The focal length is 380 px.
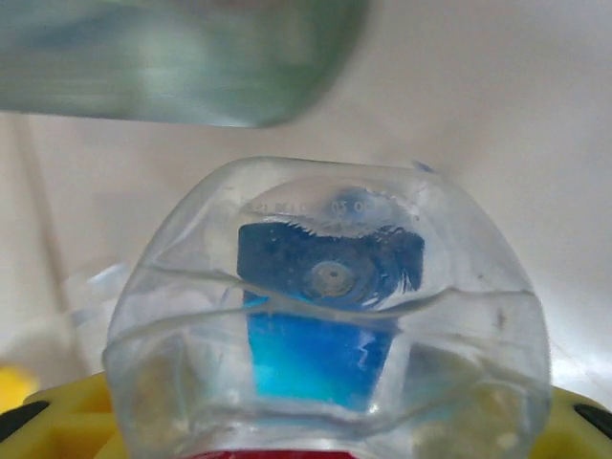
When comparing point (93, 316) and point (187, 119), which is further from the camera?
point (93, 316)

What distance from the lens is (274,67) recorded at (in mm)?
238

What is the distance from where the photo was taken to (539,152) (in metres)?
0.231

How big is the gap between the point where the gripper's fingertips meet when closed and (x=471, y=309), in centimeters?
11.4

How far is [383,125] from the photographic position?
28.6cm

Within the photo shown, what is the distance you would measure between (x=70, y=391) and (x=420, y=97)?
0.268m

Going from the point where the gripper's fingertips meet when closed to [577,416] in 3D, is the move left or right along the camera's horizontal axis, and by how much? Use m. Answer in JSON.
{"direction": "right", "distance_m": 0.043}

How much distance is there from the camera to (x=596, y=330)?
0.224 meters

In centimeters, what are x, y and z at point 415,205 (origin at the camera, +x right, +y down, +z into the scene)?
(5.8, -1.3, 19.5)

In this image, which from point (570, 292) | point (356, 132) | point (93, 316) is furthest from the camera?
point (93, 316)

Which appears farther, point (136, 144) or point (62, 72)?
point (136, 144)

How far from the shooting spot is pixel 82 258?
60.1 cm

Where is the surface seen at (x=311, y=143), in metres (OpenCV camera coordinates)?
(0.006, -0.074, 0.326)

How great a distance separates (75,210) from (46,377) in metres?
0.298

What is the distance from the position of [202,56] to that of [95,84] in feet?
0.176

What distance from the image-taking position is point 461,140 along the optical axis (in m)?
0.256

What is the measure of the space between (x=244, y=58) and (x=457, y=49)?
0.144 metres

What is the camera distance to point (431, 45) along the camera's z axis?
26.0 cm

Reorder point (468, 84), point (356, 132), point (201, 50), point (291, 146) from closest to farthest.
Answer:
point (201, 50)
point (468, 84)
point (356, 132)
point (291, 146)

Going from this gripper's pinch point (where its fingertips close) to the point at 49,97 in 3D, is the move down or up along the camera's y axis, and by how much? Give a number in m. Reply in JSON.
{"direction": "up", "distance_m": 0.096}

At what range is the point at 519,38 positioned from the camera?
0.230 metres

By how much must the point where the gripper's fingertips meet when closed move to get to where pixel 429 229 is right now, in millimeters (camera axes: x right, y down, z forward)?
(62, -33, 95)

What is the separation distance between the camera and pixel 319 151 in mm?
322

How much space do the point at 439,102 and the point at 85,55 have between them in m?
0.215

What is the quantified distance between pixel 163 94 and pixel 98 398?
17.9cm

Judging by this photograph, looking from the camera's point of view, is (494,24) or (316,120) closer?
(494,24)

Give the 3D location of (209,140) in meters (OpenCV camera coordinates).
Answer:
(-0.100, -0.095, 0.399)
